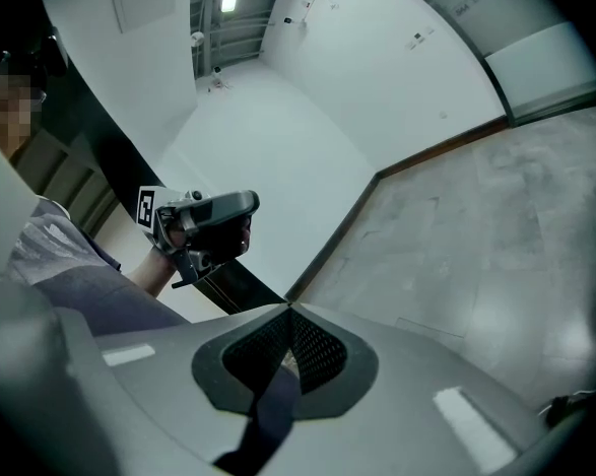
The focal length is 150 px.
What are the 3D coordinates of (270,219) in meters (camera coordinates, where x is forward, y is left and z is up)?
(1.807, 0.327, 0.218)

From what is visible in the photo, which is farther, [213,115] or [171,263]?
[213,115]

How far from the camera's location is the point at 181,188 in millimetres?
1417

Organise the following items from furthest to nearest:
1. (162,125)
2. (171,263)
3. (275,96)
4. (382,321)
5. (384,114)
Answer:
(275,96) → (384,114) → (162,125) → (382,321) → (171,263)

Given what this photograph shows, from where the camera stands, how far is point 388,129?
5.937ft

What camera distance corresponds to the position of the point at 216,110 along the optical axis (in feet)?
5.136

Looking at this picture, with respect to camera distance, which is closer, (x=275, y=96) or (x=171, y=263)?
(x=171, y=263)

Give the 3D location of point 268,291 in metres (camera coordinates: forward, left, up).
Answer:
(1.414, 0.277, -0.514)

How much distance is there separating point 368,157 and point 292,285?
2.501 m

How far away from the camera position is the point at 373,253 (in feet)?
4.796

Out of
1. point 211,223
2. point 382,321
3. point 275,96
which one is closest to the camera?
point 211,223

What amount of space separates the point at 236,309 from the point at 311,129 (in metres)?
2.625

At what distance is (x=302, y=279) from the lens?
1896mm

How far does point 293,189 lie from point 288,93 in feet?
5.927

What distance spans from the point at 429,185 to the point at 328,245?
145.2cm

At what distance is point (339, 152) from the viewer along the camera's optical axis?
2282mm

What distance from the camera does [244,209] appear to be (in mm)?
178

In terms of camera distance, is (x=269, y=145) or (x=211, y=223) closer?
(x=211, y=223)

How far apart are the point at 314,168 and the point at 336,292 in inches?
65.06

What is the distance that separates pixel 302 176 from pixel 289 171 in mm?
181

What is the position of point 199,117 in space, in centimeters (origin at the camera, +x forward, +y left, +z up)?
(147.9, 130.5, 159.7)

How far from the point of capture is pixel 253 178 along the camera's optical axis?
174.2 centimetres

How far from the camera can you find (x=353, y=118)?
201.2cm
